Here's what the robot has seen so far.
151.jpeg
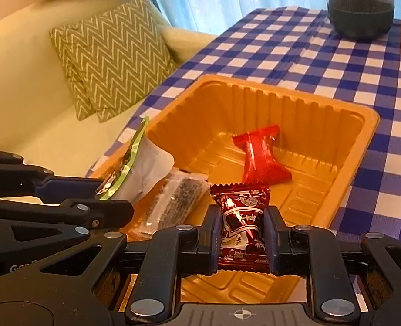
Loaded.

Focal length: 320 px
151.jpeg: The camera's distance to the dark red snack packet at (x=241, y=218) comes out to 14.0 centimetres.
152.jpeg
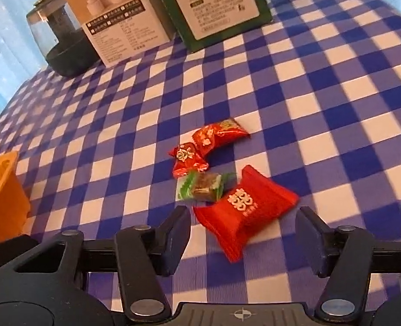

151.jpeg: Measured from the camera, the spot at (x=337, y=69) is 44.2 centimetres away.
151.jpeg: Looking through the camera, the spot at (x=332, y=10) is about 49.8 centimetres away.
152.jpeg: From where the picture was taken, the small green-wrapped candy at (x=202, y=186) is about 25.6 centimetres away.
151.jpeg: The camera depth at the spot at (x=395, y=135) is 32.1 centimetres.
